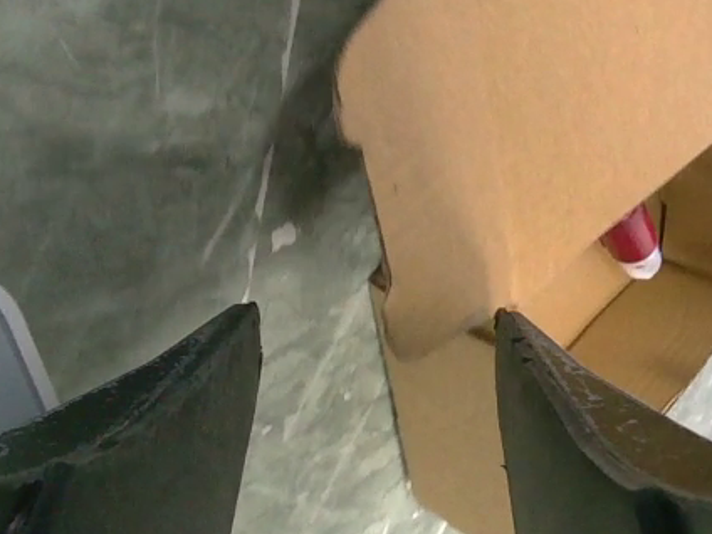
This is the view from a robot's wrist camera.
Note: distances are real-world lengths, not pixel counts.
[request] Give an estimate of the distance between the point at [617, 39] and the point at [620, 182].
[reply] I get 39 mm.
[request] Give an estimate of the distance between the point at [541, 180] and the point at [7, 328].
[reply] I get 117 mm.
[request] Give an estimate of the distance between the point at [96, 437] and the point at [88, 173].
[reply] I get 70 mm.
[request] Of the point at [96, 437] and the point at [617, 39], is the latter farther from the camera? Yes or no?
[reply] Yes
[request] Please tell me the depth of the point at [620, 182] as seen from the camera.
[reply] The camera is 194 mm from the point at [620, 182].
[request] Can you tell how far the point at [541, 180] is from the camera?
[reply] Estimated at 172 mm.
